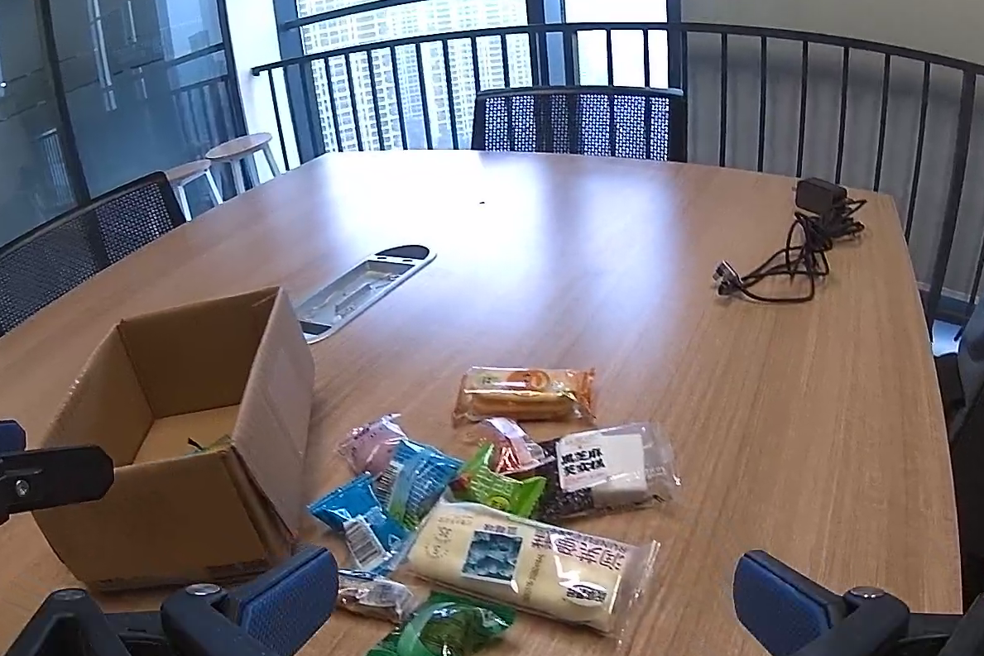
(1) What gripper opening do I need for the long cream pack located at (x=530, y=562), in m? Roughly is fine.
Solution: Close to 0.05 m.
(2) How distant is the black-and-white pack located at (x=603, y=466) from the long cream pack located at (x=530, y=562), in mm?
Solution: Straight line: 88 mm.
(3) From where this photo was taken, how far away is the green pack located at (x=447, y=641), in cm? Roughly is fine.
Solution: It's about 27 cm away.
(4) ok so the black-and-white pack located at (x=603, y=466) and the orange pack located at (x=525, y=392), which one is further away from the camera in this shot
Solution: I think the orange pack.
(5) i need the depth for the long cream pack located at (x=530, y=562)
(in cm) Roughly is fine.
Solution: Around 31 cm.
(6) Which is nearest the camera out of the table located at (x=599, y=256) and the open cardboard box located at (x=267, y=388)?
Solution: The open cardboard box is nearer the lens.
